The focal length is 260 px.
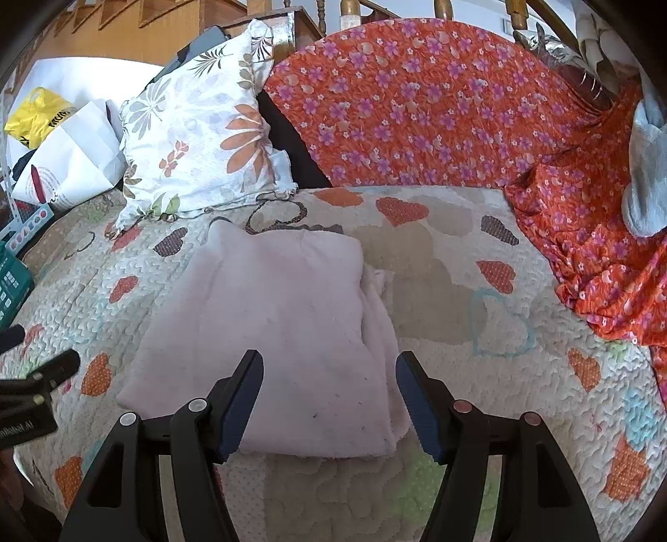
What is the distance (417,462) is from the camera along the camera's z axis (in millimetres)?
145

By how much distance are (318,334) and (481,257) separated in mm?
262

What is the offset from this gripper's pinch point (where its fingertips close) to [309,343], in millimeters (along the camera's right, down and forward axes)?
(-15, 3, 47)

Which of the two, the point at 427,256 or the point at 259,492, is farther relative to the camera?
the point at 427,256

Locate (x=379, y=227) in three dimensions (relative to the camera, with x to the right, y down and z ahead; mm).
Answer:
(72, -86, 357)

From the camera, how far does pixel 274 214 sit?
40.7cm

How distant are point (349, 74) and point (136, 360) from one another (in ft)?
1.77

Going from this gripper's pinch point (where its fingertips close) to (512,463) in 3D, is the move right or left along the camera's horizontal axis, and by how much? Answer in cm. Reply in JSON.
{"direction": "right", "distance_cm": 5.3}

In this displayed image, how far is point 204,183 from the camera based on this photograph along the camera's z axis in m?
0.42

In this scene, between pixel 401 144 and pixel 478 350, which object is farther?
pixel 401 144

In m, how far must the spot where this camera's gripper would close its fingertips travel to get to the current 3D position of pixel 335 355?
0.04

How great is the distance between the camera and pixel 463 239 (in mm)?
333

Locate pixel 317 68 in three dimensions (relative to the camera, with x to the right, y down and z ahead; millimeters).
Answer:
(-23, -417, 357)

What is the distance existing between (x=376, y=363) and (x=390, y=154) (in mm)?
445

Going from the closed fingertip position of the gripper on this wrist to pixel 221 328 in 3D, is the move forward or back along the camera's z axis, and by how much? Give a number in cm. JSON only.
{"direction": "forward", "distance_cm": 5.3}

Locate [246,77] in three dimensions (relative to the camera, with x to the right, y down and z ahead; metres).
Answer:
(-0.154, -0.394, 0.342)

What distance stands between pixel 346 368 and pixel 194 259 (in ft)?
0.68

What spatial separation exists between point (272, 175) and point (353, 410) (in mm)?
446

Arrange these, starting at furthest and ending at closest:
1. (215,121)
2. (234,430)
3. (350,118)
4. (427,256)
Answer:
(350,118)
(215,121)
(427,256)
(234,430)

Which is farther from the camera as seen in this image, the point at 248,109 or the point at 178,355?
the point at 248,109

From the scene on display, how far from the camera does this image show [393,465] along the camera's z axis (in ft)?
0.48

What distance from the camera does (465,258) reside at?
306 millimetres

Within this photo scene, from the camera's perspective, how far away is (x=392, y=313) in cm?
25.5

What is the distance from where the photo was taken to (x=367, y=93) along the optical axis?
38.2 centimetres

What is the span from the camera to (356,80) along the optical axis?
364mm

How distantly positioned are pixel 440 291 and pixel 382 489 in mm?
213

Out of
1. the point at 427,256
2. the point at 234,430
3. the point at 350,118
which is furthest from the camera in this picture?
the point at 350,118
